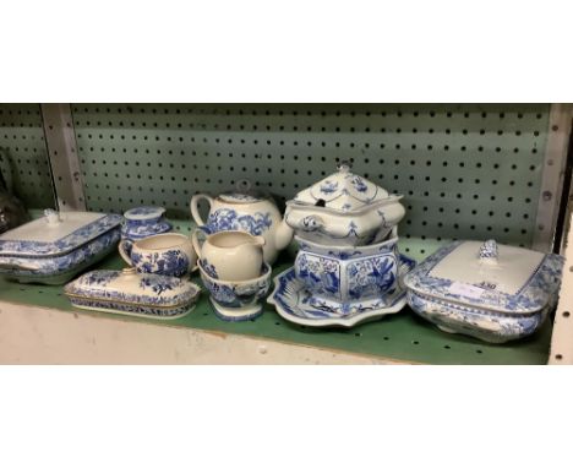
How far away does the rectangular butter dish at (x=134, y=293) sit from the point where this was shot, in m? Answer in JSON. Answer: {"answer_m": 1.17}
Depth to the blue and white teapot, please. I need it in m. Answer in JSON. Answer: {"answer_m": 1.24}
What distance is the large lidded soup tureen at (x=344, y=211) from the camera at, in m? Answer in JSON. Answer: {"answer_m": 1.08}
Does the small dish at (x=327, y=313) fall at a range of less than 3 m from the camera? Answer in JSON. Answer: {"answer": true}
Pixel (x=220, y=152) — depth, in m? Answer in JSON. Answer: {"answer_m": 1.36}
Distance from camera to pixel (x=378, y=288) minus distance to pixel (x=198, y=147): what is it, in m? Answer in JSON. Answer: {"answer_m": -0.25}
